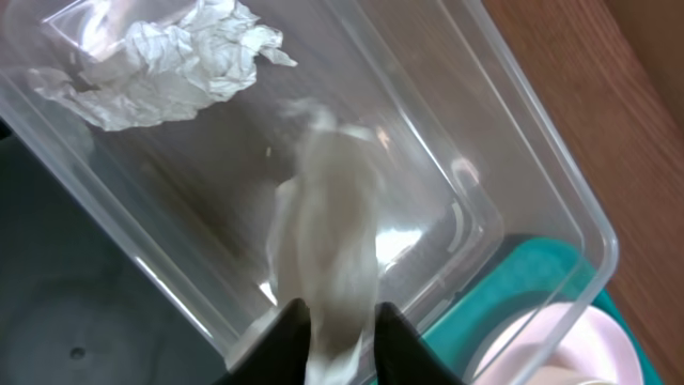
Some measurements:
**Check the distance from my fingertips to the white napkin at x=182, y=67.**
164 millimetres

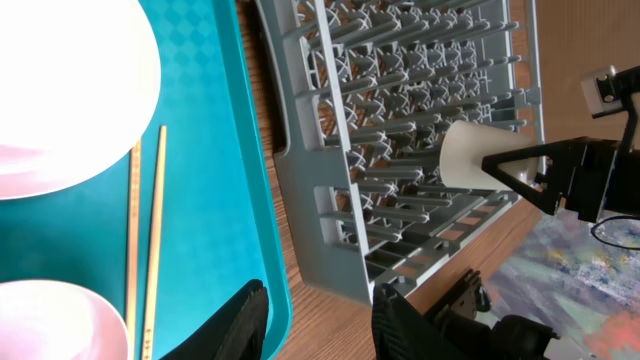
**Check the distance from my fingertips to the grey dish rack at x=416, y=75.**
426 millimetres

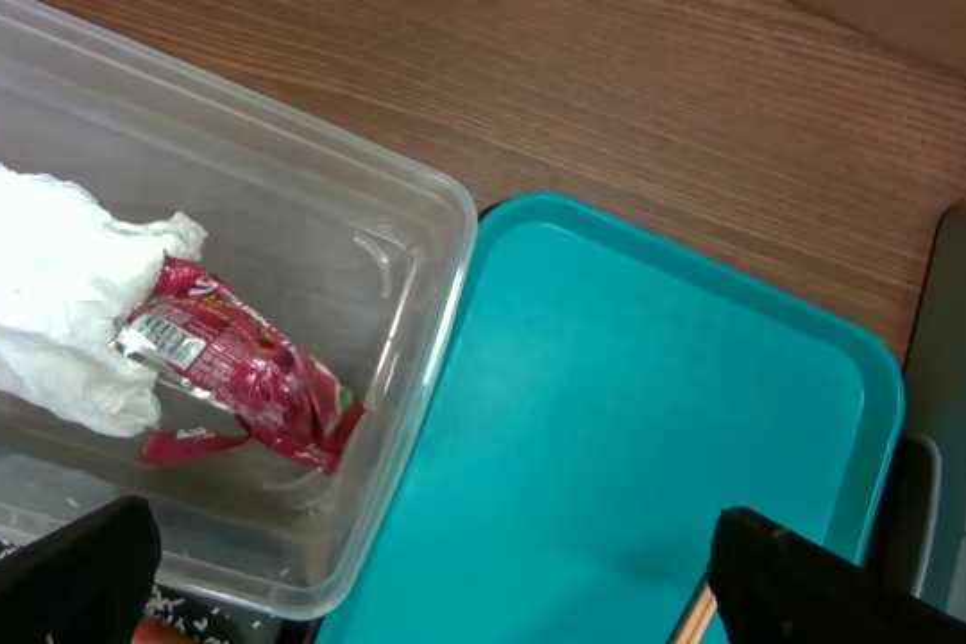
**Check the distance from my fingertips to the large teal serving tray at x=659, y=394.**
296 millimetres

